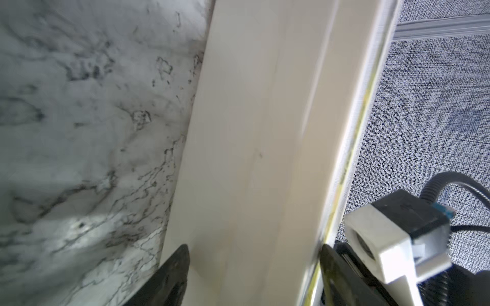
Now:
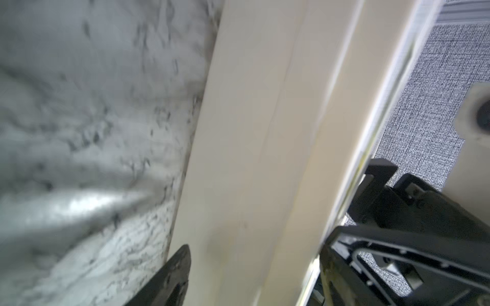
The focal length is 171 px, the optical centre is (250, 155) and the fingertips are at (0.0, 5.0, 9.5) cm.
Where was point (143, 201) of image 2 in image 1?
[142, 161]
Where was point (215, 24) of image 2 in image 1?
out of view
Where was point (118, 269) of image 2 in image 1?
[112, 242]
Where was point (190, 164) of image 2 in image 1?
[189, 130]
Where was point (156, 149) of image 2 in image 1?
[157, 103]
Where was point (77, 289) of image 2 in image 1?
[62, 261]
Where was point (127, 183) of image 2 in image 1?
[126, 134]
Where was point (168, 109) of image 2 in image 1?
[170, 62]
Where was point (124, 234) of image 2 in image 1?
[120, 197]
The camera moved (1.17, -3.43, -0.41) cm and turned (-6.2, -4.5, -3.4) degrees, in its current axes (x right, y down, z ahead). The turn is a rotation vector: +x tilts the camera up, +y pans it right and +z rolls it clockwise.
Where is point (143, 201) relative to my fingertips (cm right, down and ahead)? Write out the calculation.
In image 1: (142, 161)
Lens distortion: small
With the camera's turn undone = (142, 161) rotated by (6.2, 4.5, 3.4) degrees = (160, 137)
Disparity in y = 137 − 201 = -64 px
Pixels from centre = 137 − 155 = -18 px
Depth = (focal length × move down − pixels from centre × move ahead) ÷ disparity = (171 × (-3.43) − (-18) × (-0.41)) ÷ (-64) = (-586.53 − 7.38) ÷ (-64) = -593.91 ÷ (-64) = 9.3 cm
Right of the camera ≈ -5.8 cm
Down from the camera ≈ 2.3 cm
Offset = (right, down, depth) − fingertips = (-5.8, 2.3, 9.3) − (0.0, 5.0, 9.5) = (-5.8, -2.7, -0.2) cm
Between the fingers? no
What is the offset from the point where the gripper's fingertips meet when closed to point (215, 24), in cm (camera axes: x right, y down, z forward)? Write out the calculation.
In image 1: out of view, so can't triangulate
Estimated depth ≈ 9.4 cm
Right of the camera ≈ -1.9 cm
Down from the camera ≈ -6.8 cm
Offset = (right, down, depth) − fingertips = (-1.9, -6.8, 9.4) − (0.0, 5.0, 9.5) = (-1.9, -11.8, -0.1) cm
Between the fingers? no
